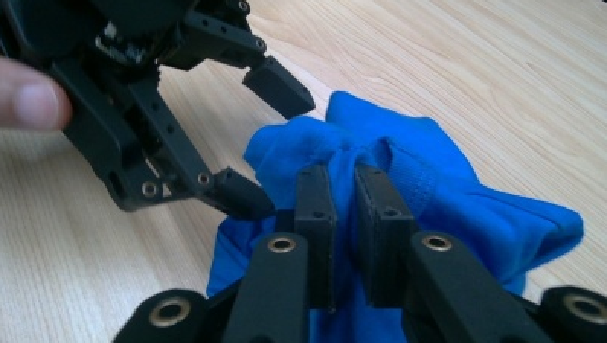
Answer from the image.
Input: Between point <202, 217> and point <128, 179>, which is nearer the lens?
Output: point <128, 179>
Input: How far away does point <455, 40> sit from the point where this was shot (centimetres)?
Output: 29.9 cm
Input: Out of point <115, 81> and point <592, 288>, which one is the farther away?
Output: point <592, 288>
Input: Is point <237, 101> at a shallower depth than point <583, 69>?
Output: yes
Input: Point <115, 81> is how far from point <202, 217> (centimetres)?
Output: 8.7 cm
